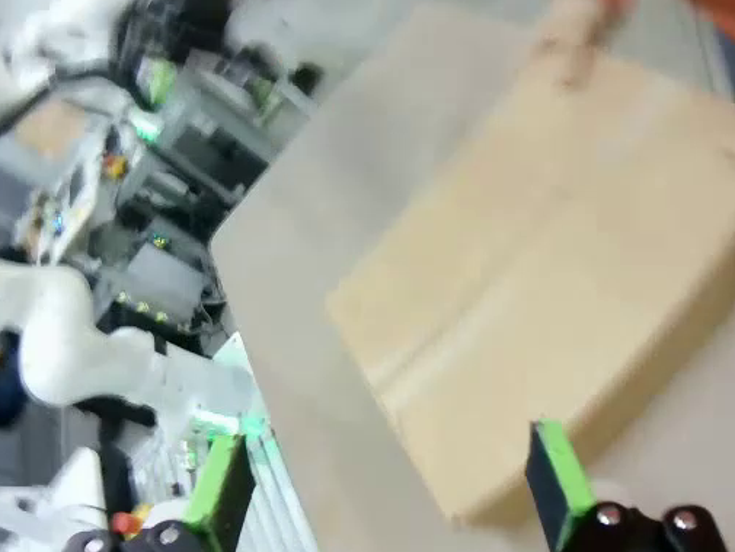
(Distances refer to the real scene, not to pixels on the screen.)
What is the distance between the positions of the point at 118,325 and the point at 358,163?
175.7cm

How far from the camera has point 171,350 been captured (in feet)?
2.604

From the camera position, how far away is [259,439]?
2.636 feet

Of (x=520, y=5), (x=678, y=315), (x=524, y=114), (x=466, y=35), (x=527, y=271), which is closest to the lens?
(x=678, y=315)

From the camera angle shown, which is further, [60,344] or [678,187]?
[60,344]

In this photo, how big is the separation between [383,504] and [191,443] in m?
0.470

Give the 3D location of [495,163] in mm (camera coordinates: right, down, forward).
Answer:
(108, -95, 433)

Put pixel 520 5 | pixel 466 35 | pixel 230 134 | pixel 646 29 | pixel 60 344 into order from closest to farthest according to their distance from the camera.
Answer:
1. pixel 60 344
2. pixel 466 35
3. pixel 646 29
4. pixel 520 5
5. pixel 230 134

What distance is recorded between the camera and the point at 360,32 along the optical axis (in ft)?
9.260

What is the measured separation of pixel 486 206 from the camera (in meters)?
0.420

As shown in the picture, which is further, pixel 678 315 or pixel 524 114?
pixel 524 114

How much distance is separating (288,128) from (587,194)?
258.6cm

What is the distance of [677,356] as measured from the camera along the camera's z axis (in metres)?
0.329

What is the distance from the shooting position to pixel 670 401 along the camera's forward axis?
348 millimetres

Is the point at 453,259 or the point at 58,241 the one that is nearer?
the point at 453,259

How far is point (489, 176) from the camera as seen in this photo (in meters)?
0.432

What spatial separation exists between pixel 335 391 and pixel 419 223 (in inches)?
8.73

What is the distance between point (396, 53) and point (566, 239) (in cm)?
58.3

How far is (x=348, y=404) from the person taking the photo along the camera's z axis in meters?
0.554

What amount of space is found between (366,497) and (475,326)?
0.221m

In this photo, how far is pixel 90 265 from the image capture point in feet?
6.988

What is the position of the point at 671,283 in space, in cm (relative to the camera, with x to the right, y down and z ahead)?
(19.0, 0.4, 29.3)

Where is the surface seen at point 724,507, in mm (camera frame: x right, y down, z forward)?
(251, 161, 286)
